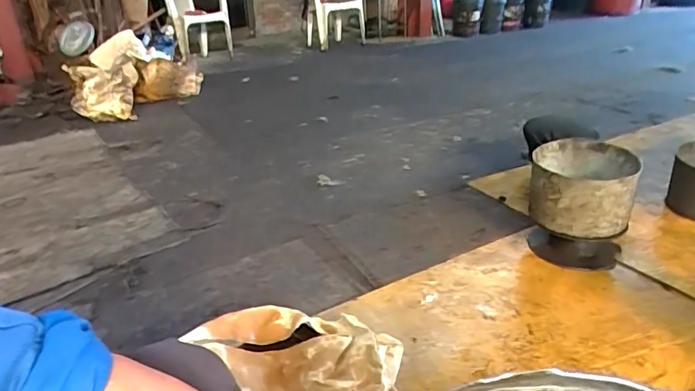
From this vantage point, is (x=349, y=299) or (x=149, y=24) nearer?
(x=349, y=299)

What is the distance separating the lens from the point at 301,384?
0.97m

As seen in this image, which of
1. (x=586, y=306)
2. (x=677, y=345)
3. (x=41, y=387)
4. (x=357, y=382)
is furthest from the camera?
(x=586, y=306)

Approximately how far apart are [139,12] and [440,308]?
6.760ft

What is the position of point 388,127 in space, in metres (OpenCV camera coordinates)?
(0.188, -0.313, 2.253)

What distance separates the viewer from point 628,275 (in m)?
1.32

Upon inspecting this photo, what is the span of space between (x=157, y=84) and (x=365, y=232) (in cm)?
127.7

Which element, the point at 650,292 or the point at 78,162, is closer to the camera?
the point at 650,292

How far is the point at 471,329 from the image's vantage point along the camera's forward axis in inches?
47.06

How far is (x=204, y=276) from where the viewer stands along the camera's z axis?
54.54 inches

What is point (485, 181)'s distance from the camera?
1823 millimetres

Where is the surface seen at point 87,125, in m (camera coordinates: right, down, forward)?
(-1.136, -0.308, 2.128)

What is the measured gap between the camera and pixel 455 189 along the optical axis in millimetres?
1773

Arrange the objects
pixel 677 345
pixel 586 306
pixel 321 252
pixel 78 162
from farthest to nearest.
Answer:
pixel 78 162 → pixel 321 252 → pixel 586 306 → pixel 677 345

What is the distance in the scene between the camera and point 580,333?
1166 mm

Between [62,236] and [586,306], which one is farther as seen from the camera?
[62,236]

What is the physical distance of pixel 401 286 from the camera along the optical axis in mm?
1323

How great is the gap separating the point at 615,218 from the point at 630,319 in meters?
0.26

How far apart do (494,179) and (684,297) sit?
75.9 cm

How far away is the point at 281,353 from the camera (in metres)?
1.00

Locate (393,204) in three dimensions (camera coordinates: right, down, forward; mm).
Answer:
(162, 31, 1712)

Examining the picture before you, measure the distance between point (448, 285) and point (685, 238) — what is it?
2.399ft

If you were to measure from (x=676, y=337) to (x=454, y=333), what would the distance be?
1.611 ft
